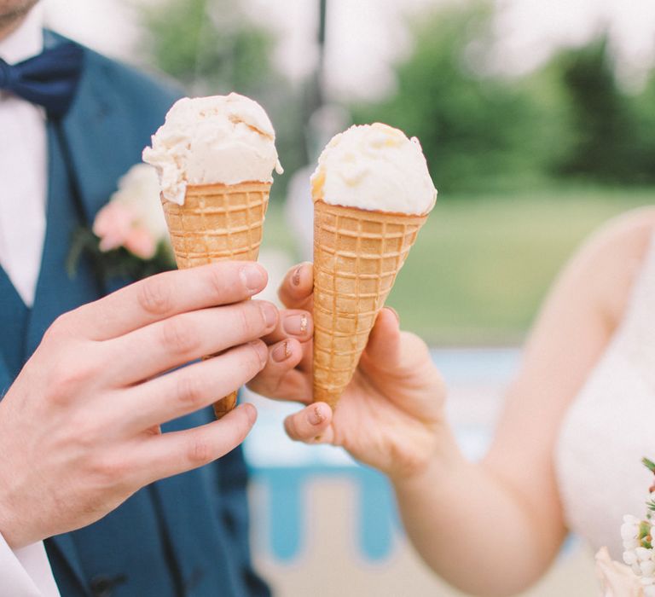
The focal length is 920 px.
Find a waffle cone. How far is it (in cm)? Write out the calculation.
Pixel: (217, 232)
Edges: (216, 416), (219, 184)
Size in the image = √((219 - 216)² + (416 - 184)²) = 232 px
Actual size ≈ 11.5 cm
Depth = focal length × actual size / size in the image = 920 × 11.5 / 232 = 45.6 cm
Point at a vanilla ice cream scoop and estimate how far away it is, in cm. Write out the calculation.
Pixel: (213, 144)
Edges: (143, 159), (275, 132)
Size in the image = √((275 - 143)² + (159 - 132)²) = 135 px
Actual size ≈ 6.5 cm
Depth = focal length × actual size / size in the image = 920 × 6.5 / 135 = 44.3 cm
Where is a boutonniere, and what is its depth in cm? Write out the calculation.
Pixel: (127, 231)
Edges: (103, 278), (156, 172)
Size in the image = √((156 - 103)² + (278 - 172)²) = 119 px
Actual size ≈ 7.5 cm
Depth = focal length × actual size / size in the image = 920 × 7.5 / 119 = 58.0 cm
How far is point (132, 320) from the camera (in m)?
0.414
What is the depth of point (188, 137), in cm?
44.1
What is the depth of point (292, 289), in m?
0.487
